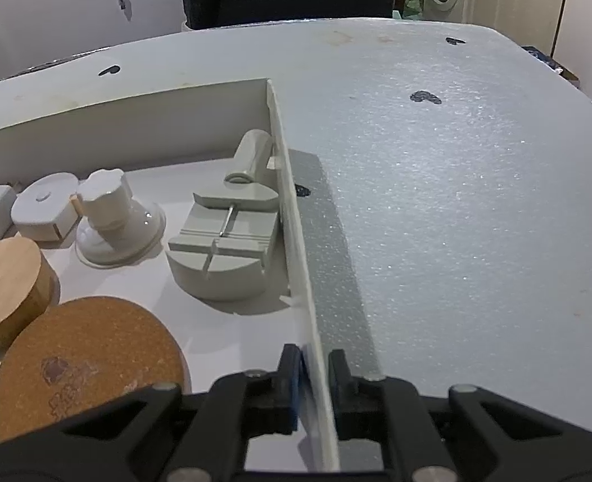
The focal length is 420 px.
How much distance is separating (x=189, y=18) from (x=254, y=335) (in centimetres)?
64.2

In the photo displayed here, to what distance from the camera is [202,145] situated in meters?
0.28

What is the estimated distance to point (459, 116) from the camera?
313 millimetres

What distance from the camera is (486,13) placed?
1.93 metres

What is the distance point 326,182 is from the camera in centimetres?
25.5

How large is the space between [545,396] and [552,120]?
0.27 metres

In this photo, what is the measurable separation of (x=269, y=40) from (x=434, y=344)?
407 millimetres

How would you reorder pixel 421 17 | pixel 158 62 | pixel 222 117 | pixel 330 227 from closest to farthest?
pixel 330 227 → pixel 222 117 → pixel 158 62 → pixel 421 17

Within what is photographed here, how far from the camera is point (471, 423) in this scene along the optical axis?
69 millimetres

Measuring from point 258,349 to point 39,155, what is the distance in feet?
0.73

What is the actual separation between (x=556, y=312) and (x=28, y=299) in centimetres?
26.3

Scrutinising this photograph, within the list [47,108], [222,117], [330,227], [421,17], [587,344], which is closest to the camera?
[587,344]

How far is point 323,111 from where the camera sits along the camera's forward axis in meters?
0.32

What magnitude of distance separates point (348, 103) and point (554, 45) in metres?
1.74

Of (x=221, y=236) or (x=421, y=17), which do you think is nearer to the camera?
(x=221, y=236)

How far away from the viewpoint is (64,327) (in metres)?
0.17

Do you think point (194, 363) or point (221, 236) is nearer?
point (194, 363)

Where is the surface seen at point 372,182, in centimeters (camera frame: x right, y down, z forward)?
(4.7, -3.6, 25.4)

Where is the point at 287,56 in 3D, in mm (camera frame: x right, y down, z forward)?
(-11, -194, 411)

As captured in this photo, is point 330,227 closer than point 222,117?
Yes

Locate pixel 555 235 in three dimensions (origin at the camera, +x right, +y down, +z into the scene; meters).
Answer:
(0.154, -0.005, 0.216)

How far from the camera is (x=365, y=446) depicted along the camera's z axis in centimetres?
13.6

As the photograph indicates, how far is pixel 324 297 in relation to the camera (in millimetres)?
194
